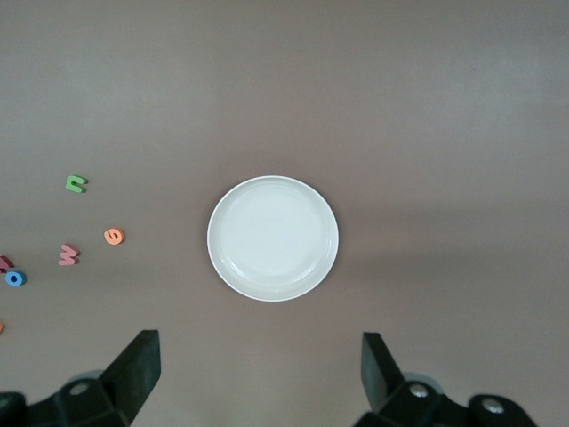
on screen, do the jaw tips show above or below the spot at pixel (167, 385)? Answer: above
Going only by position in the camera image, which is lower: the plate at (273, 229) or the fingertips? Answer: the fingertips
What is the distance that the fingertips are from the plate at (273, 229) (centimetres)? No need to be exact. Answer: 38
